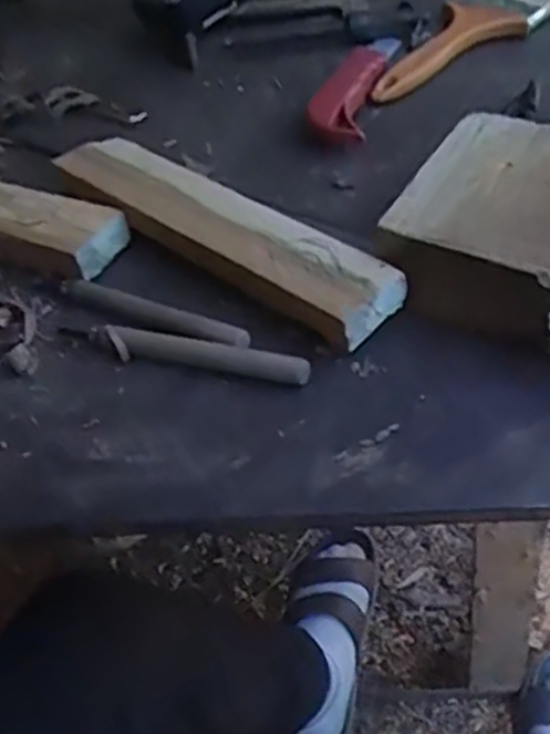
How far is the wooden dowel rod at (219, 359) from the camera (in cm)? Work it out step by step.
Edges: (108, 340), (310, 371)
Real size ≈ 9.4 cm
Apparent size = sqrt((310 - 108)^2 + (371 - 340)^2) = 204 px
Focal length ≈ 810 px
Depth = focal length * real size / apparent size = 810 * 9.4 / 204 = 37.3 cm
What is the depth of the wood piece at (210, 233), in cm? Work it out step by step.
Edges: (61, 154), (389, 317)
Real size ≈ 18.3 cm
Apparent size = sqrt((389 - 61)^2 + (317 - 154)^2) = 366 px
Depth = focal length * real size / apparent size = 810 * 18.3 / 366 = 40.5 cm
